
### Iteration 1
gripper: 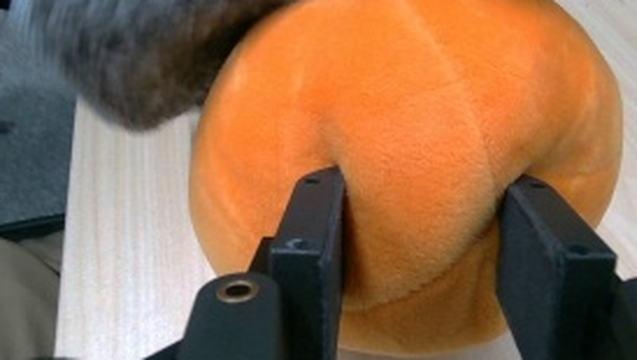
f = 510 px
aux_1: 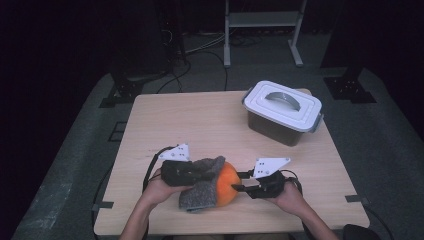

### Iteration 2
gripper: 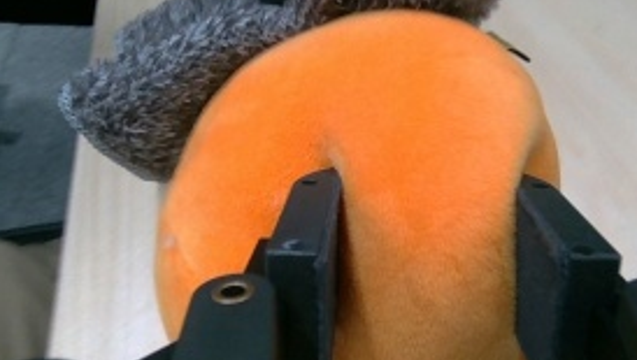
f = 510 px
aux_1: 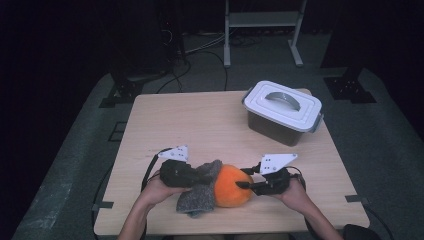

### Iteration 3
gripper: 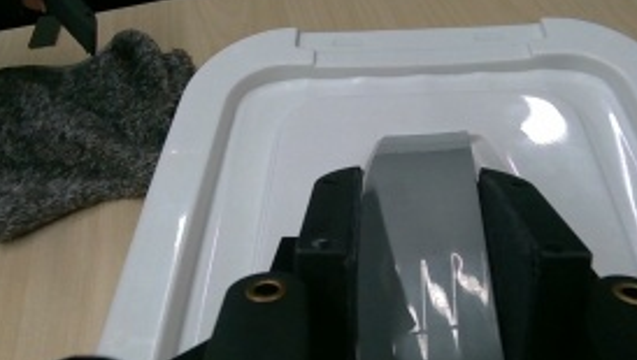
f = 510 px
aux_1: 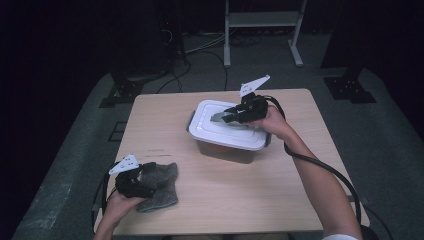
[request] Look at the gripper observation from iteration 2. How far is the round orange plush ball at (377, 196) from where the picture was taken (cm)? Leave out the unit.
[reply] 9.1
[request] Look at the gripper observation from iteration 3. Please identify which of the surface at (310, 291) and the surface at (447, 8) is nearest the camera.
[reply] surface at (310, 291)
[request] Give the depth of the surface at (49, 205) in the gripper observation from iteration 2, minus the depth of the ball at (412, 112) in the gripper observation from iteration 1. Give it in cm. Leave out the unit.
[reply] 103.3
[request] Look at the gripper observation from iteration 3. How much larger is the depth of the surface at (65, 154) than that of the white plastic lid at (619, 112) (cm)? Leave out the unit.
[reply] 16.6
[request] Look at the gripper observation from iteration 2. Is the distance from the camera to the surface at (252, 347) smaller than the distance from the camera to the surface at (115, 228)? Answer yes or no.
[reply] yes
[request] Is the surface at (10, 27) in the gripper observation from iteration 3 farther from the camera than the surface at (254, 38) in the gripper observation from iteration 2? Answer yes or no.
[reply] yes
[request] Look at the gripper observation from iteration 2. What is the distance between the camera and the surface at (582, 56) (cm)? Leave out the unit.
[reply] 32.0
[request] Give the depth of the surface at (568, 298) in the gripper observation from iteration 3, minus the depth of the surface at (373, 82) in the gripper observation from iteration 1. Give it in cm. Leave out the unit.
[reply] -2.3
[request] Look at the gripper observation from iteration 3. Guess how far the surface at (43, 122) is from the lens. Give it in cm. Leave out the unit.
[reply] 32.4
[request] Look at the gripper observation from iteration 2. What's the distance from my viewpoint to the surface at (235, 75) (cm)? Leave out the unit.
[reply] 14.3
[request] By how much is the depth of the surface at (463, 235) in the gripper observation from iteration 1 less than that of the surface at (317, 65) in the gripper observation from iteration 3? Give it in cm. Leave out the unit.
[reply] 8.5
